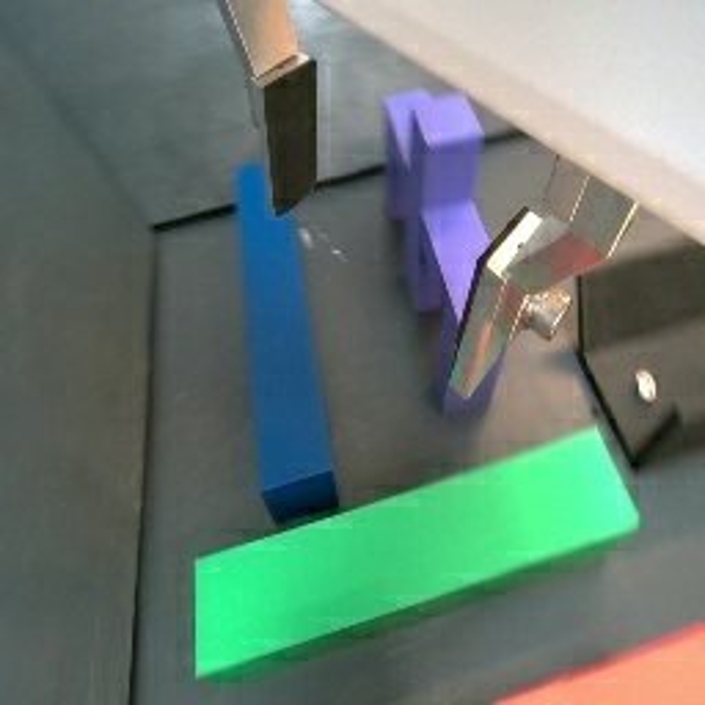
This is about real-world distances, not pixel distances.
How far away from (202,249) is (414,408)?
0.638ft

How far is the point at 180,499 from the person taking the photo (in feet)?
0.825

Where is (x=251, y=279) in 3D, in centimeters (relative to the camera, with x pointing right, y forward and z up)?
(-5.8, 27.4, 3.6)

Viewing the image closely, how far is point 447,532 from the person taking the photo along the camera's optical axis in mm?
195

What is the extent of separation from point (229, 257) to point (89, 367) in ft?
0.392

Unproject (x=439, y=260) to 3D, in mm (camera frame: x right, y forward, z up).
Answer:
(50, 227, 38)

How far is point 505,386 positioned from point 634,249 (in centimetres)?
13.6

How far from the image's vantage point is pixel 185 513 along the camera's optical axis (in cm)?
24.8

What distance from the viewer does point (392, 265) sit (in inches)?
12.50

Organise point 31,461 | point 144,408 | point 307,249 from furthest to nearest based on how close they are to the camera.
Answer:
point 307,249, point 144,408, point 31,461

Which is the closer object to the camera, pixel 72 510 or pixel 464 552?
pixel 464 552

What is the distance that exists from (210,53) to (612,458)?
352 millimetres

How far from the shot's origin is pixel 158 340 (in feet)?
1.000

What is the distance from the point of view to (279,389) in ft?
0.772

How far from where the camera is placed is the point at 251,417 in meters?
0.272

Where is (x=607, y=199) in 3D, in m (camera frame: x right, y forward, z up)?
(0.056, 0.090, 0.025)

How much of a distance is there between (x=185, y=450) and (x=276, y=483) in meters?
0.084

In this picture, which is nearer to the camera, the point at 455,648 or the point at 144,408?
the point at 455,648

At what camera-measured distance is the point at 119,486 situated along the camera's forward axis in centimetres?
23.9

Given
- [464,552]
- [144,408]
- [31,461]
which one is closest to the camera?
[464,552]

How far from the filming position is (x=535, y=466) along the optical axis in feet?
0.673

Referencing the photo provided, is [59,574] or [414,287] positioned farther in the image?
[414,287]

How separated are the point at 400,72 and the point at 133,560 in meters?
0.324
